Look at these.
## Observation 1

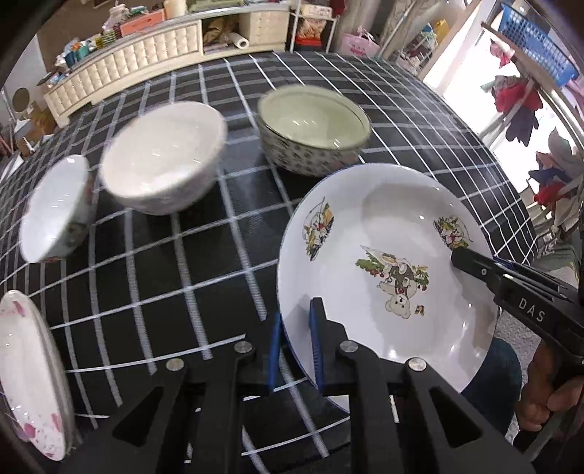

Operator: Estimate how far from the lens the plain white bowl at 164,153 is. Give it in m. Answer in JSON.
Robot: {"value_m": 0.179}
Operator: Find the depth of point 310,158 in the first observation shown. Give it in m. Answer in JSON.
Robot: {"value_m": 0.162}
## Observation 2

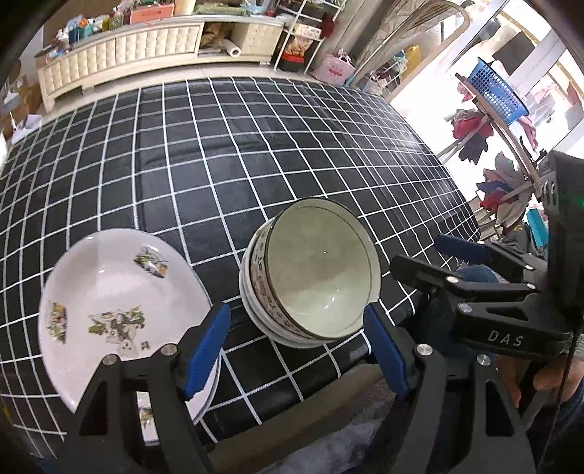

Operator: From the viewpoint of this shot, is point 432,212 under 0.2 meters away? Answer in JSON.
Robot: {"value": false}
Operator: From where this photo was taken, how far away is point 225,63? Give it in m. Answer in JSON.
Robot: {"value_m": 1.199}
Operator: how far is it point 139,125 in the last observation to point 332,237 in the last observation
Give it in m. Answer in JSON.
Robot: {"value_m": 0.341}
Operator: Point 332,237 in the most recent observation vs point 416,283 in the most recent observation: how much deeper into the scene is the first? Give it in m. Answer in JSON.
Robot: {"value_m": 0.069}
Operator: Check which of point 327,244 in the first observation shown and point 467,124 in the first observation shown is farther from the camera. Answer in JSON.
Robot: {"value": "point 467,124 in the first observation shown"}
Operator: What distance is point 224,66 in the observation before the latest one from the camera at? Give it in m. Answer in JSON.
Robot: {"value_m": 0.293}
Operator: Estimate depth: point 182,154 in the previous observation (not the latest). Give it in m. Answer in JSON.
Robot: {"value_m": 0.186}
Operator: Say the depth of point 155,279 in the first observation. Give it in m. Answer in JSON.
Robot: {"value_m": 0.155}
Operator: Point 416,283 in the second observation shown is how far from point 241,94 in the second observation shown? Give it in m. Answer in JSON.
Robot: {"value_m": 0.445}
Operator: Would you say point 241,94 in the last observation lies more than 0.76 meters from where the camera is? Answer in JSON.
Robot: {"value": false}
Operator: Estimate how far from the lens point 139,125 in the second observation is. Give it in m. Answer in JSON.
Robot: {"value_m": 0.254}
